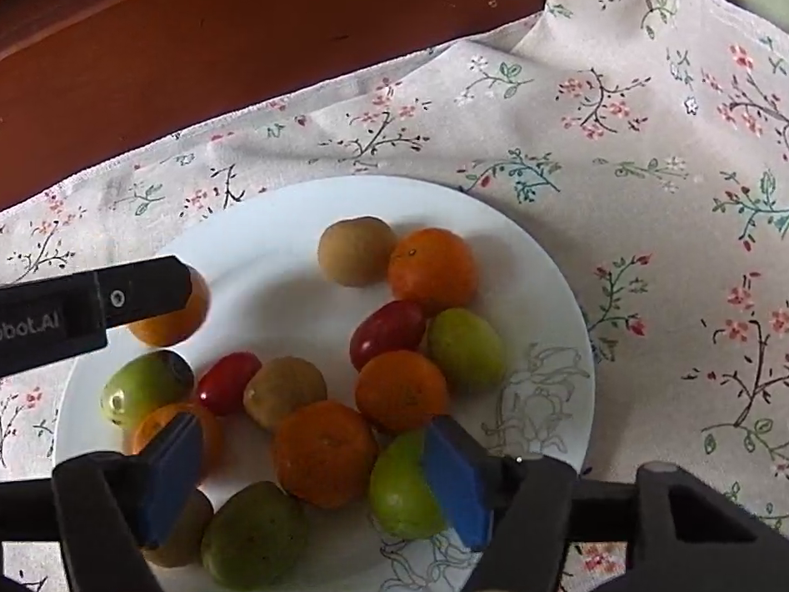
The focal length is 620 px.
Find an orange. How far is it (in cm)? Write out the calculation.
Pixel: (326, 452)
Edges: (307, 502), (339, 403)
Size in pixels = √((339 - 307)² + (502 - 403)²) = 104 px
Physical size ≈ 3.2 cm
Depth = focal length · physical size / size in pixels = 620 · 3.2 / 104 = 19.1 cm
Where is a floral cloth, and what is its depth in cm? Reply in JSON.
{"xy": [766, 242], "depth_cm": 20.2}
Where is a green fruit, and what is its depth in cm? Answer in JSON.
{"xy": [257, 531], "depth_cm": 17.3}
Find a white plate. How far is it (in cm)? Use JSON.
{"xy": [275, 305], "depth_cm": 25.6}
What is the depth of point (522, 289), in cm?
21.5
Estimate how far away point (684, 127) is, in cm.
25.1
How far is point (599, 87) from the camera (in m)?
0.286
